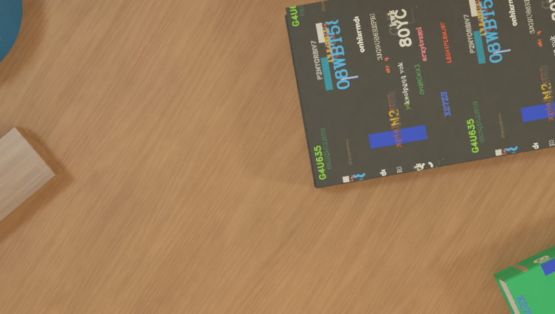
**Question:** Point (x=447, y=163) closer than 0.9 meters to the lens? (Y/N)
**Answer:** Y

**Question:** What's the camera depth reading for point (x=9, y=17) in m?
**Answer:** 0.482

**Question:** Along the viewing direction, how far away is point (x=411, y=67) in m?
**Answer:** 0.482

